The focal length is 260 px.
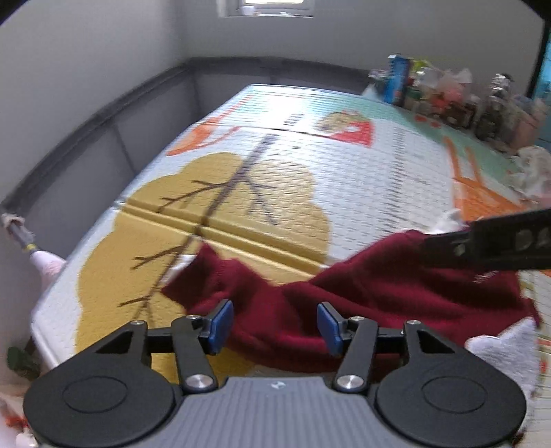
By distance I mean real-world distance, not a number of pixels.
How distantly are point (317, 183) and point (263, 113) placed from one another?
11.92 inches

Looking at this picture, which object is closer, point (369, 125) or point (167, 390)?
point (167, 390)

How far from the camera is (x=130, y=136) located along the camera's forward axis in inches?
46.06

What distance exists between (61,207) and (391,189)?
4.262ft

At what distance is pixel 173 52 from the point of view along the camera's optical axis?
1.18 m

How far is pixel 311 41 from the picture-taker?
105.5cm

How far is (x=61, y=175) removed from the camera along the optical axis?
0.83 m

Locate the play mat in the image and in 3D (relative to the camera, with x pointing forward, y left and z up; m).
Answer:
(344, 179), at (0.384, -0.106, 0.095)

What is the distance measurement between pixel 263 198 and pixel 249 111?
34.6 cm

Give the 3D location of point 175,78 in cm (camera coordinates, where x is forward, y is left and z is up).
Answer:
(129.2, 64.2, 102.6)

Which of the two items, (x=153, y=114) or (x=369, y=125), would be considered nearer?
(x=369, y=125)

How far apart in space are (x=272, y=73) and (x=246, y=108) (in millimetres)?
920

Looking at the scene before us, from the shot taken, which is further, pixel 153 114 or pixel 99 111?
pixel 153 114

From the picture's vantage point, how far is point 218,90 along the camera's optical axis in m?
1.46

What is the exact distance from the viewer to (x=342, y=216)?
34.0 centimetres

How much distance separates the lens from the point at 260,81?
1.33 meters

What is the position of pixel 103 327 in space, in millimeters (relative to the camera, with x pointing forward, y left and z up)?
(255, 219, -110)

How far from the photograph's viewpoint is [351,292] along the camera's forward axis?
241 millimetres
